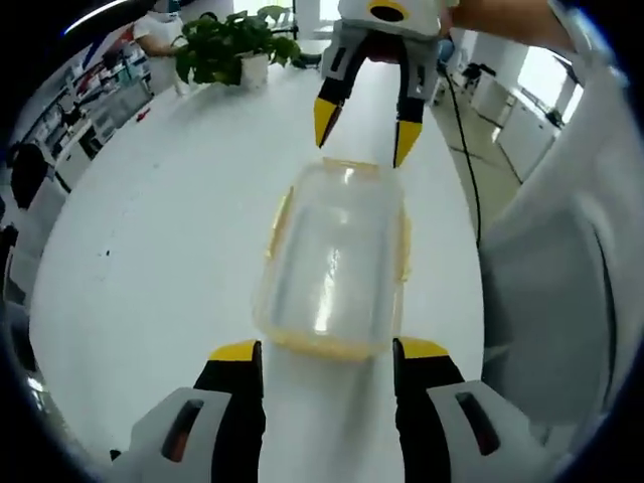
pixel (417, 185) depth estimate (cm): 30.6
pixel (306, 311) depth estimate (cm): 21.2
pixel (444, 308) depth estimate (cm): 21.6
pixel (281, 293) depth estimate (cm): 22.0
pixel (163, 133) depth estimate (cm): 38.9
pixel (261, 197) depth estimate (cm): 28.0
